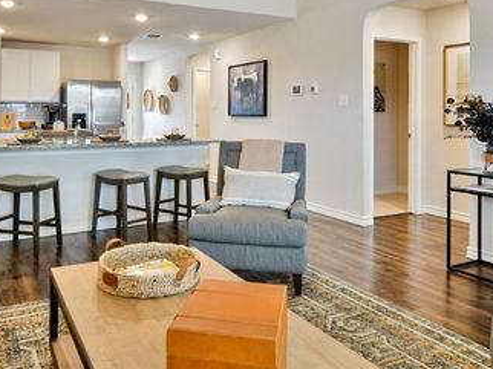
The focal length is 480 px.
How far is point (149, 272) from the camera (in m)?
1.847
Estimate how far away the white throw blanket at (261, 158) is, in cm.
340.2
